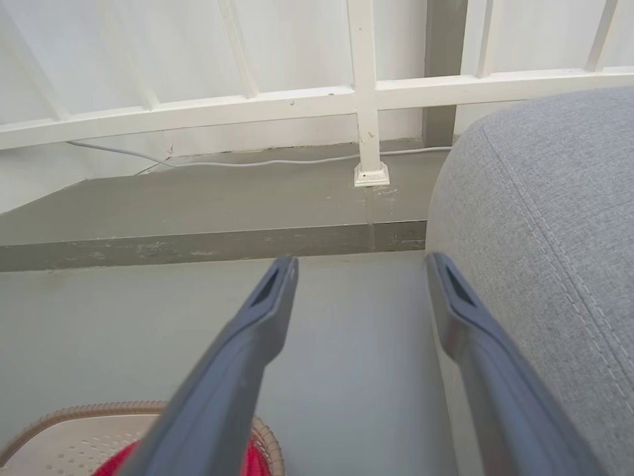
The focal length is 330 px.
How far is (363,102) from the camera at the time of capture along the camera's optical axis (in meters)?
0.553

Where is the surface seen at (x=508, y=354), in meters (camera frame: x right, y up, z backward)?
(0.042, -0.025, -0.066)

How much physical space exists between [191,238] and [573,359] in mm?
610

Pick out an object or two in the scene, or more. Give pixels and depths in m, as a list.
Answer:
- white railing (350, 99): 0.552 m
- grey sofa cushion (621, 264): 0.134 m
- seat (621, 231): 0.144 m
- brown-rimmed basket (59, 416): 0.324 m

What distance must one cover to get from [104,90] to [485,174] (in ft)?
3.071

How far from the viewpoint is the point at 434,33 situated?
0.626 meters

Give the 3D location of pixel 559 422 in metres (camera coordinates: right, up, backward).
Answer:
(0.043, -0.033, -0.052)

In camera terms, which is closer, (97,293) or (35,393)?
(35,393)

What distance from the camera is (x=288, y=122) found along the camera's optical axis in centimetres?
86.3

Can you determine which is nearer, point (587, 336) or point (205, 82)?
point (587, 336)

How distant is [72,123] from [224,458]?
772 millimetres

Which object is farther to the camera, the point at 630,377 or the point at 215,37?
the point at 215,37

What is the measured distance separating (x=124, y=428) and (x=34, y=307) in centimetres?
47.2

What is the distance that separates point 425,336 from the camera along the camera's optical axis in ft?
1.520

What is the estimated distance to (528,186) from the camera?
0.645 ft

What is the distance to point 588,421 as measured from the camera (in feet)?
0.379

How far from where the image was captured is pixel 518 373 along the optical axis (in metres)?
0.062

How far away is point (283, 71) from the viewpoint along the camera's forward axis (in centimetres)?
76.5
